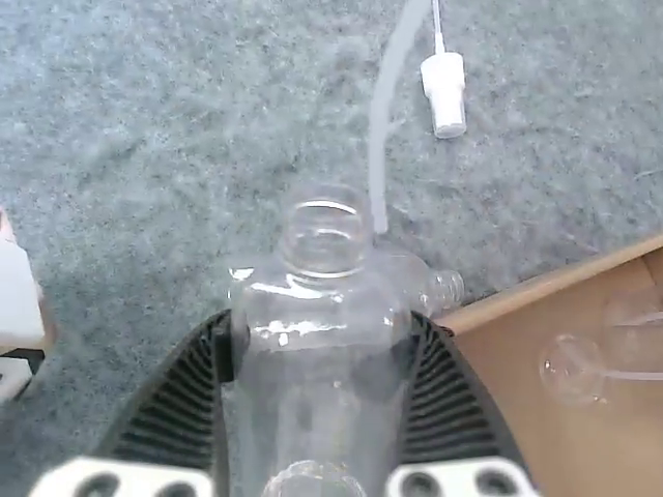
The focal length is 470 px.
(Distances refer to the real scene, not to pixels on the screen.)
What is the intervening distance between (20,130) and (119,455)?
208 mm

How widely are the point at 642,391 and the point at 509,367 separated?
92 millimetres

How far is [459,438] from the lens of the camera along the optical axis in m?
0.087

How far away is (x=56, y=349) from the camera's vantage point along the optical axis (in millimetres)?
209

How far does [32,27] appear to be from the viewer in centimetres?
23.7

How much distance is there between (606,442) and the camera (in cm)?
24.8

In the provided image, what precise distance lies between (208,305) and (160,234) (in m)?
0.042

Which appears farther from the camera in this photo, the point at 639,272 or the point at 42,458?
the point at 639,272

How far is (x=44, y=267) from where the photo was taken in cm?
21.4

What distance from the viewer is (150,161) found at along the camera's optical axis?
23.2cm

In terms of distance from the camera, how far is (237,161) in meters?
0.239

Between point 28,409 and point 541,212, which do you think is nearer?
point 28,409

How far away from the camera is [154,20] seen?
24.8 cm

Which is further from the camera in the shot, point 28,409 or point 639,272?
point 639,272

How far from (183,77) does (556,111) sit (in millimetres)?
214

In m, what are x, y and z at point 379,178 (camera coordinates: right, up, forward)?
(0.021, 0.038, 0.250)

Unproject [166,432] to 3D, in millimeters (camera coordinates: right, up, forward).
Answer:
(-33, -34, 88)

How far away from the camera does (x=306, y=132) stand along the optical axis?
0.815 feet

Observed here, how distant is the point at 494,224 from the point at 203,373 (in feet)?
0.637

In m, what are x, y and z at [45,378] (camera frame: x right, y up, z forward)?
(-0.130, -0.057, 0.206)
